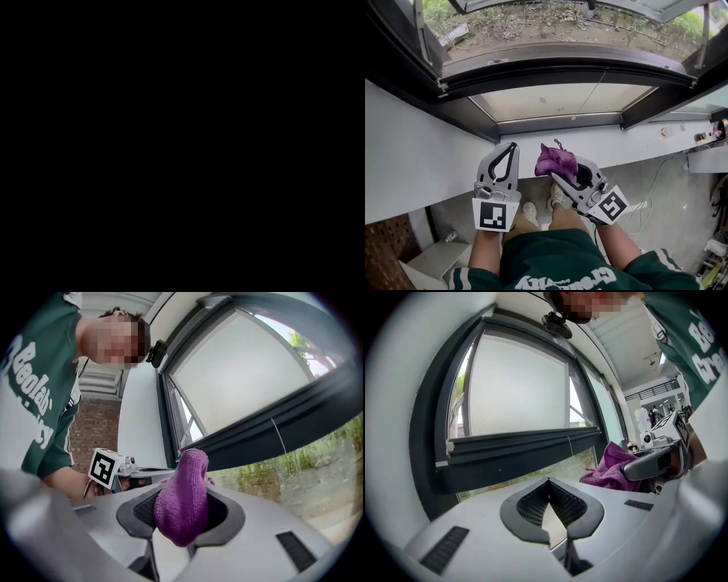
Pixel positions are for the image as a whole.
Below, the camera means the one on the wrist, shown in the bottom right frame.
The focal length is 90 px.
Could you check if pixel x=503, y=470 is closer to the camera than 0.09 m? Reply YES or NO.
NO
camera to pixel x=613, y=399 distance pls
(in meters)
1.668 m
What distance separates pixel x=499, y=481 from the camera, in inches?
7.1 in
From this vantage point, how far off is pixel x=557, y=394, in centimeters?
62.6 cm
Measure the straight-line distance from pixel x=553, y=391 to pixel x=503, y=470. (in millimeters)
609 mm
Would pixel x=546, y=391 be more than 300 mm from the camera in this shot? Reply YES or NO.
YES
